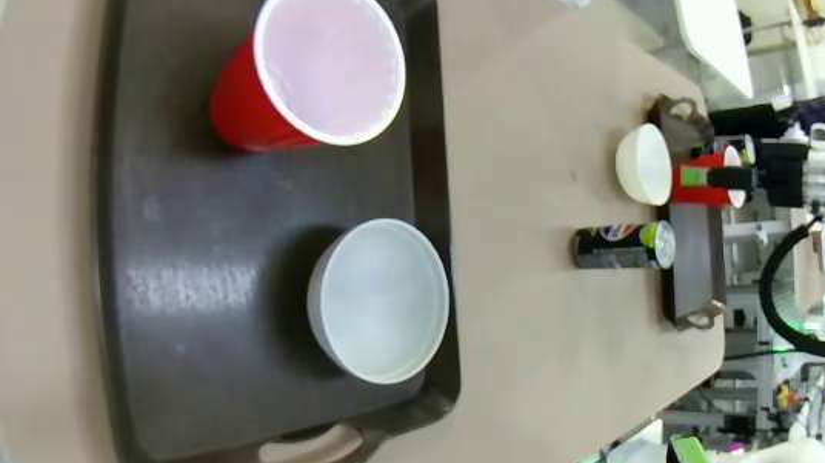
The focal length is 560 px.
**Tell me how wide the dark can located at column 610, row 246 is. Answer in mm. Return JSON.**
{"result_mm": 48}

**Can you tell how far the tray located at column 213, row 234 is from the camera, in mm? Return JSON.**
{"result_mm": 346}

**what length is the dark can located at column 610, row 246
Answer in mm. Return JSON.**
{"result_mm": 122}

